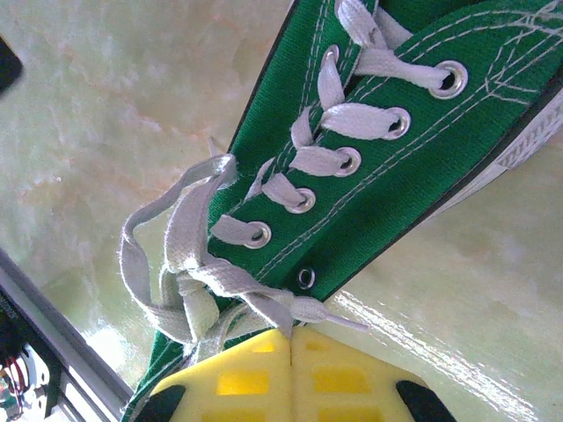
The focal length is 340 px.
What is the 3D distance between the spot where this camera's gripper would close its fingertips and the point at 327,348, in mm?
19

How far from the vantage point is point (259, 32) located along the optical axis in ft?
0.513

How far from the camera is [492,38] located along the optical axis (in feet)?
0.259

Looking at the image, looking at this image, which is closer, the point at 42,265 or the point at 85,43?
the point at 85,43

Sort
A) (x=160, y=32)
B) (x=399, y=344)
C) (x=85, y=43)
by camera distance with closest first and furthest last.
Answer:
(x=399, y=344)
(x=160, y=32)
(x=85, y=43)

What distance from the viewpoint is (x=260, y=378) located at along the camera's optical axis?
0.225ft

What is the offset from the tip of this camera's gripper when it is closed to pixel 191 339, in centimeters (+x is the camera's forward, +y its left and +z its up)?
(1.1, 3.0, -0.3)

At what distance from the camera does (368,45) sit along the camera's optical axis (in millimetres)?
91

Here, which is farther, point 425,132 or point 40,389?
point 40,389

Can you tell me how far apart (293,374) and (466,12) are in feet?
0.292

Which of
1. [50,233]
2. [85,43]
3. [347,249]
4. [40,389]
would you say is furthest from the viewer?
[40,389]

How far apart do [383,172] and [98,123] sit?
0.207 m

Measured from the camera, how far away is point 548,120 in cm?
8.9

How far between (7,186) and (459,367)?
1.271ft

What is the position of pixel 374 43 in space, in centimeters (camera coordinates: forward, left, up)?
(9.1, -2.4, 4.5)

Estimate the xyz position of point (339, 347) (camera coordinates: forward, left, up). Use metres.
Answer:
(0.077, -0.012, -0.031)

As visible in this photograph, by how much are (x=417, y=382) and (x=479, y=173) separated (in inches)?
2.41

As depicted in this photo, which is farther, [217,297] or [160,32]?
[160,32]

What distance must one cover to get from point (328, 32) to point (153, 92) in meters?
0.129

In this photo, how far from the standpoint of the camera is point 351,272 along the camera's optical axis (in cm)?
11.6

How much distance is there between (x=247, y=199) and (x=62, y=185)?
23.0 centimetres

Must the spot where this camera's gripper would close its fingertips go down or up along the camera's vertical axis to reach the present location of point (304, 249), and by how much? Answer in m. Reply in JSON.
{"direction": "up", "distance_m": 0.024}

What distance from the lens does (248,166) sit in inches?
5.20

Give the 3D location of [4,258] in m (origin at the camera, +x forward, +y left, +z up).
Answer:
(0.342, 0.282, -0.047)

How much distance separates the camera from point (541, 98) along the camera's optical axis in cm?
8.2

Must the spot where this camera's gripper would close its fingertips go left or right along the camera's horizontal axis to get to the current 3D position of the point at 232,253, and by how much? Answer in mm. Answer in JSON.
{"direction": "left", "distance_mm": 17}

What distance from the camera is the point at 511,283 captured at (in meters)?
0.118
